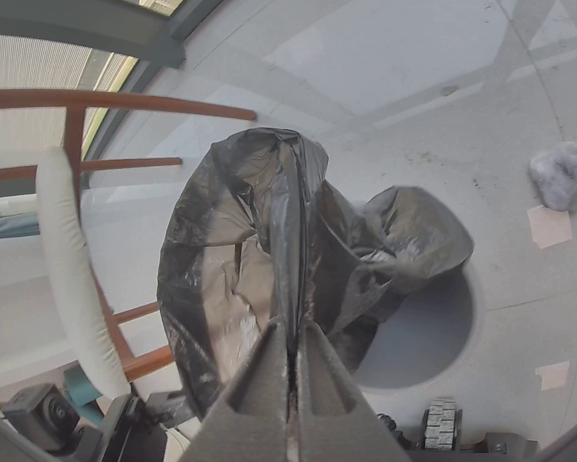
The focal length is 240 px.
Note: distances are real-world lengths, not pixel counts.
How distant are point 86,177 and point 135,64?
1119 mm

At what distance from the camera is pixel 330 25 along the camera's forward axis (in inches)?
15.59

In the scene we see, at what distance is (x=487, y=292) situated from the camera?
0.358 metres

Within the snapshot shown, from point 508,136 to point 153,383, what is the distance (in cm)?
203.1

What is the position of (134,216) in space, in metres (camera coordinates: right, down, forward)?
(-0.713, -0.052, 1.021)

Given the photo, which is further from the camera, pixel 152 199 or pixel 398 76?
pixel 152 199

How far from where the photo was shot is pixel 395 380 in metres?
0.485

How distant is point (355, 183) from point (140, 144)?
0.917m

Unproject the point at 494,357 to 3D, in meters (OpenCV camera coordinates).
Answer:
(0.393, 0.259, 0.362)

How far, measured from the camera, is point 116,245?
123.8cm

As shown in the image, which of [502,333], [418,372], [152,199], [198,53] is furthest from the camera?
[152,199]

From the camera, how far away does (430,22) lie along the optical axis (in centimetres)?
29.8

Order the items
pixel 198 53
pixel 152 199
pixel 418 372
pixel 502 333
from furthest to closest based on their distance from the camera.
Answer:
pixel 152 199
pixel 198 53
pixel 418 372
pixel 502 333

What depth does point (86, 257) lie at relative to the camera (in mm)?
230

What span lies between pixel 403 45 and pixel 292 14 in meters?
0.276

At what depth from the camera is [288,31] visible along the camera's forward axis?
0.448 meters

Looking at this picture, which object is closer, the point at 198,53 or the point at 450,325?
the point at 450,325

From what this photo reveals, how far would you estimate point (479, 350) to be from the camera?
1.242 feet

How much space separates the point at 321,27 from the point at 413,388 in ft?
2.671

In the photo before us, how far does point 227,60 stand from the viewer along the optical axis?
22.01 inches

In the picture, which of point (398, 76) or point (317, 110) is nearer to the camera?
point (398, 76)

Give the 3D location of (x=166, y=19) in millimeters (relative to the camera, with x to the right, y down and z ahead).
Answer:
(-422, -691, 580)

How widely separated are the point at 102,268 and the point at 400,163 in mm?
1963
